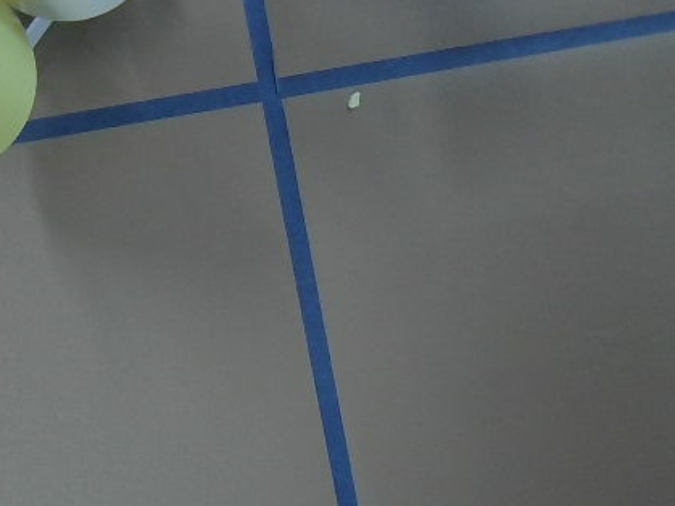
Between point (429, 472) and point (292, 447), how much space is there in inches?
2.69

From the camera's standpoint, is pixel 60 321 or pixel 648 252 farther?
pixel 648 252

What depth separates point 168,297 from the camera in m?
0.348

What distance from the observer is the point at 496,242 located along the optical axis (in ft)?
1.215

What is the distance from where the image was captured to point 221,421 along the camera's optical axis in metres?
0.350

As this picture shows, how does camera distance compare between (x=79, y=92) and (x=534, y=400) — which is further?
(x=534, y=400)

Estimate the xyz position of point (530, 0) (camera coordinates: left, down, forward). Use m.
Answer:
(-0.093, -0.121, 0.376)

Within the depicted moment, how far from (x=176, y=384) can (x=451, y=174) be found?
0.166m

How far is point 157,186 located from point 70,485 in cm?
14.7

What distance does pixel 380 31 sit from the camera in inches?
14.38

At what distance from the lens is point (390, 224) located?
363 mm

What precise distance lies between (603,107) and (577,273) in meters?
0.082

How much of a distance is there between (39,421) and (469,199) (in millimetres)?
230

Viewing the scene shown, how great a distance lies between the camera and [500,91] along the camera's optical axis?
0.372 metres

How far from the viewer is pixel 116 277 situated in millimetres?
345

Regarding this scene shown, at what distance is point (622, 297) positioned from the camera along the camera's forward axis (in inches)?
14.88

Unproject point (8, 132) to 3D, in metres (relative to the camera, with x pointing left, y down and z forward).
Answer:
(0.115, -0.042, 0.259)

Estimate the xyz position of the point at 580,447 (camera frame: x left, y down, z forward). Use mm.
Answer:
(-120, 96, 373)

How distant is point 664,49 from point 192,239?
248 millimetres

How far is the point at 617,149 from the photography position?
38.0 cm

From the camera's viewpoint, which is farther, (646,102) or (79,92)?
(646,102)
